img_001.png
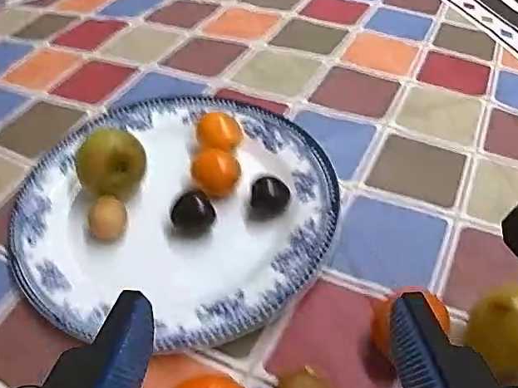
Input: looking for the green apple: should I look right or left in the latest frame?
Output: left
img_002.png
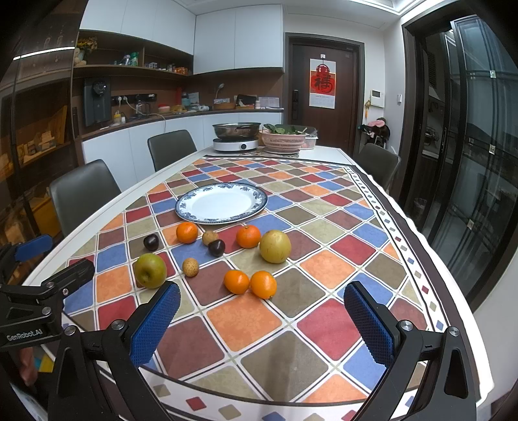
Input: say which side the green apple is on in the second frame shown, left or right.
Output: left
